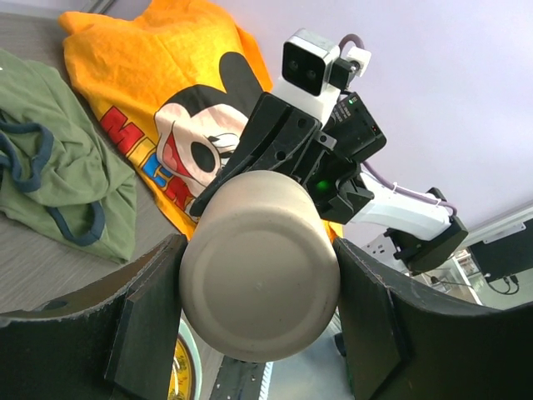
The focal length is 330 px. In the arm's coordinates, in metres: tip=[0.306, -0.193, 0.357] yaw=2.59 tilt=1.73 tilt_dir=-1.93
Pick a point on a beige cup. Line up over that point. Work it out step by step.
Beige cup: pixel (260, 283)
Where the gripper would land: (259, 241)
Offset right in the image ≈ -0.007 m
Offset up in the image ≈ -0.031 m
Image right, in the arm's axes = (cos(yaw), sin(yaw)) = (cos(2.59), sin(2.59)) = (-0.852, 0.524)
Image up, in the arm's axes = (-sin(yaw), cos(yaw)) = (-0.524, -0.852)
Move = offset right × image right + offset up × image up = -0.007 × (-0.852, 0.524) + (-0.031) × (-0.524, -0.852) = (0.022, 0.023) m
New position = tip + move = (0.306, -0.193) + (0.022, 0.023) = (0.328, -0.170) m
Distance to move = √(0.022² + 0.023²) = 0.032 m
Lined up before moving (within 0.02 m)? 0.032 ≥ 0.02, so no
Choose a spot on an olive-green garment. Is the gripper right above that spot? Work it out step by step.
Olive-green garment: pixel (65, 187)
Where the gripper would land: (259, 241)
Offset right in the image ≈ -0.061 m
Offset up in the image ≈ 0.255 m
Image right, in the arm's axes = (cos(yaw), sin(yaw)) = (cos(2.59), sin(2.59)) = (-0.852, 0.524)
Image up, in the arm's axes = (-sin(yaw), cos(yaw)) = (-0.524, -0.852)
Move = offset right × image right + offset up × image up = -0.061 × (-0.852, 0.524) + 0.255 × (-0.524, -0.852) = (-0.082, -0.249) m
New position = tip + move = (0.306, -0.193) + (-0.082, -0.249) = (0.224, -0.442) m
Distance to move = √((-0.082)² + (-0.249)²) = 0.262 m
Lined up (within 0.02 m)? 0.262 ≥ 0.02, so no
